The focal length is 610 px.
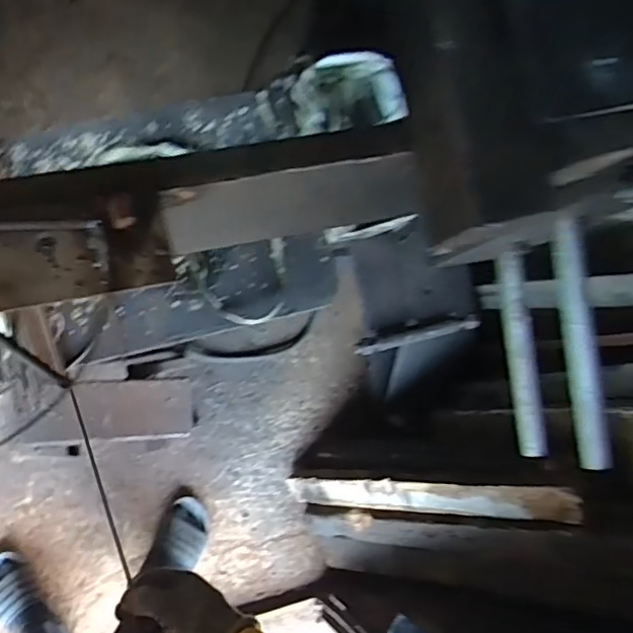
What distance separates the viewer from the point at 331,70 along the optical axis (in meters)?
0.917

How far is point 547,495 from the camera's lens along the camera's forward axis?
0.835 m

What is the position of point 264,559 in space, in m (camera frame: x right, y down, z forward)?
(-0.112, 0.529, 1.254)

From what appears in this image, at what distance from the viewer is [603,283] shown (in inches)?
40.86

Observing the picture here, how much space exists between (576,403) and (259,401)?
0.738 metres

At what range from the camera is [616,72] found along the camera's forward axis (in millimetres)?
366

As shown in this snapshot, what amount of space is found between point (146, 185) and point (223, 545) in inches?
41.69

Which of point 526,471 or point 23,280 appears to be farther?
point 526,471

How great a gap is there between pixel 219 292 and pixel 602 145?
2.035 feet

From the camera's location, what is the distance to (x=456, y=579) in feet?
3.378

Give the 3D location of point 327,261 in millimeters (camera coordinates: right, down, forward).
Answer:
(9, -72, 984)

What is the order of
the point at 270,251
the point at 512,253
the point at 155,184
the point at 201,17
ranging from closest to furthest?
the point at 155,184, the point at 512,253, the point at 270,251, the point at 201,17

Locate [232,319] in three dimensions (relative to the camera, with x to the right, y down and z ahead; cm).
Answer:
(-12.8, 1.1, 91.4)

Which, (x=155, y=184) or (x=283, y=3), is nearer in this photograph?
(x=155, y=184)

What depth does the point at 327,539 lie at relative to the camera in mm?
1248

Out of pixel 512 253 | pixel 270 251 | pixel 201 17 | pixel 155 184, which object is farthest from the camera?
pixel 201 17

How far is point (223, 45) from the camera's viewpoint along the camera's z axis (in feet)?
4.778

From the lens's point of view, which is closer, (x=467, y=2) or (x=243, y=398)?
(x=467, y=2)

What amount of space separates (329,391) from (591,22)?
41.17 inches

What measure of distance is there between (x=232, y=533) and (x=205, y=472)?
0.475 ft

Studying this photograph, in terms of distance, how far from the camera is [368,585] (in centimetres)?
115.1

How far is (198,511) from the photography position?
3.982 feet

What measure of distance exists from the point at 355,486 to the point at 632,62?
878 mm
